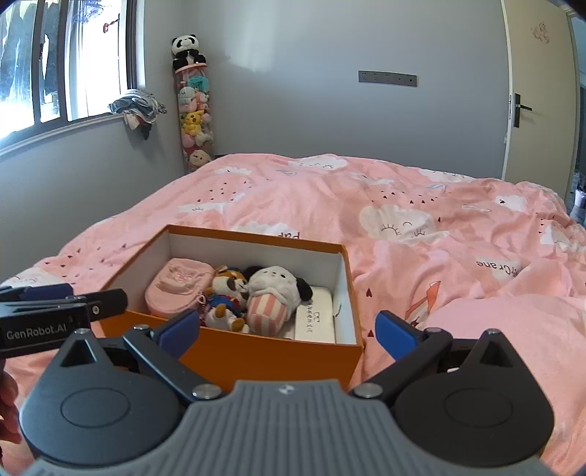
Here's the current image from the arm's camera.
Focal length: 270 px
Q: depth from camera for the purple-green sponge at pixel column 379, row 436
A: I can't answer that: there isn't a purple-green sponge in the photo.
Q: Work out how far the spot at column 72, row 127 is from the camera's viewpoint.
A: The camera is 1058 millimetres from the spot at column 72, row 127.
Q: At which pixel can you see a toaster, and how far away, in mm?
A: I can't tell, because I don't see any toaster.
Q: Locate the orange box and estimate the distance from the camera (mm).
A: column 256, row 355, 247 millimetres
